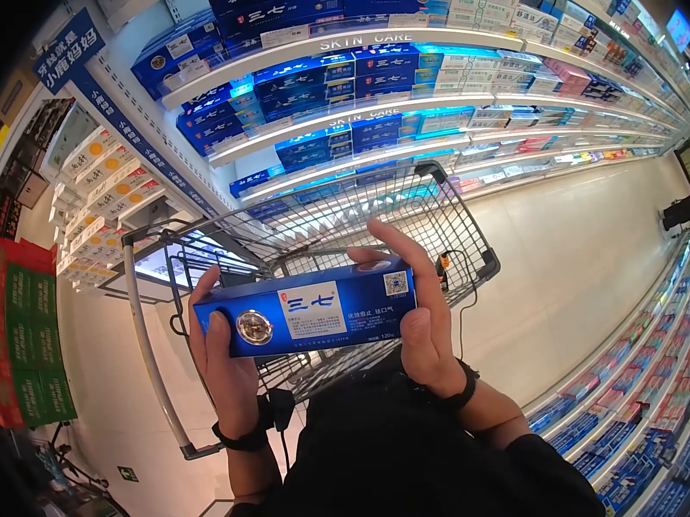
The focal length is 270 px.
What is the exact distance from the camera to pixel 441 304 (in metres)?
0.185

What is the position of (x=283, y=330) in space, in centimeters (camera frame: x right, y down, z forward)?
(-4.9, 5.6, 20.0)

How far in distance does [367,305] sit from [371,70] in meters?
0.574

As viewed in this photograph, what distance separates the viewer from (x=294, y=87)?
0.505 m

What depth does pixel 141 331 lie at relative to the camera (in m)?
0.404

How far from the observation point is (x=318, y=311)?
0.631ft

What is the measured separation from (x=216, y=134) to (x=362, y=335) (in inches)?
24.34

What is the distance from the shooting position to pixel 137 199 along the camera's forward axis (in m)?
0.504

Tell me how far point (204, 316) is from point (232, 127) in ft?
1.776

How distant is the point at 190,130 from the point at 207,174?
14.4cm

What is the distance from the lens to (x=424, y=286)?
0.598 ft

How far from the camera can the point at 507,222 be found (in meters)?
1.424

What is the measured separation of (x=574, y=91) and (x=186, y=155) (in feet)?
4.525

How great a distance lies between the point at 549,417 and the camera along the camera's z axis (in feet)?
2.880

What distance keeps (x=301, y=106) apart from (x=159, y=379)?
680 millimetres

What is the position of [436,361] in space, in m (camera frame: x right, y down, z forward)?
(0.070, 0.079, 0.185)

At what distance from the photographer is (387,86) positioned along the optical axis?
57.2 cm

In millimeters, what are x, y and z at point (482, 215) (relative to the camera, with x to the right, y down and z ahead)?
(860, -277, 1502)
